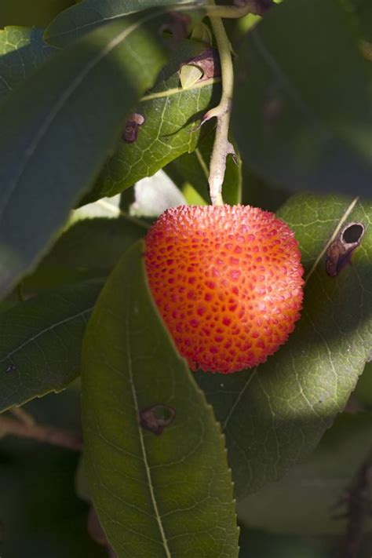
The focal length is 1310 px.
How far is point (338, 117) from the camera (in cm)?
12.8
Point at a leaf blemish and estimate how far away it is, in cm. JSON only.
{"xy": [344, 248], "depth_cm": 17.2}
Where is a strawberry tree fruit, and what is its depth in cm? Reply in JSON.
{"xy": [225, 283], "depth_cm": 15.4}
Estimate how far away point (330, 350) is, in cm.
17.1
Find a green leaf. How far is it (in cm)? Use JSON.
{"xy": [159, 126], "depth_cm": 17.3}
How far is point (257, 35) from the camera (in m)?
0.141
